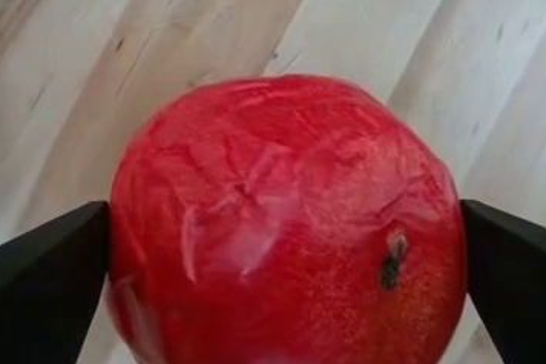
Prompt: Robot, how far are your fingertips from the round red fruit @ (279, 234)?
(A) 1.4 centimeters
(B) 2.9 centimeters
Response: (B)

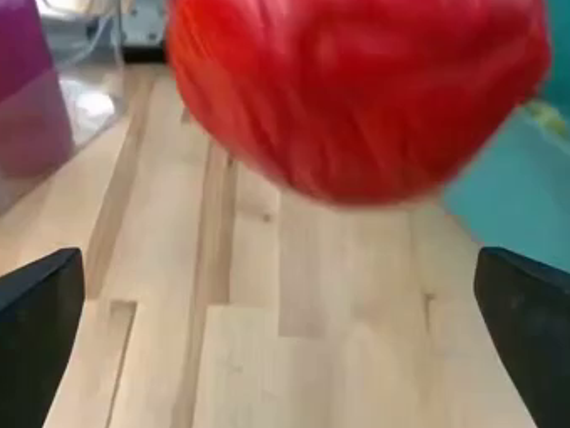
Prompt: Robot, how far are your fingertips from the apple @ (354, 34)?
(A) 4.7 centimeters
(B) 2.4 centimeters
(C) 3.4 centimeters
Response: (A)

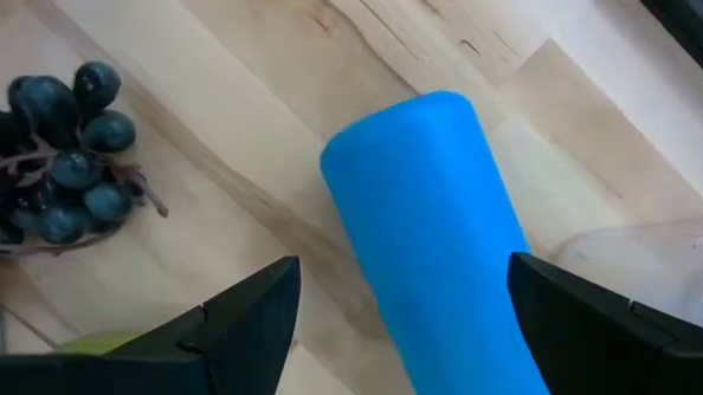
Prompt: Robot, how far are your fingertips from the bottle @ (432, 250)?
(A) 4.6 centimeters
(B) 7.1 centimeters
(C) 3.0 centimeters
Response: (A)

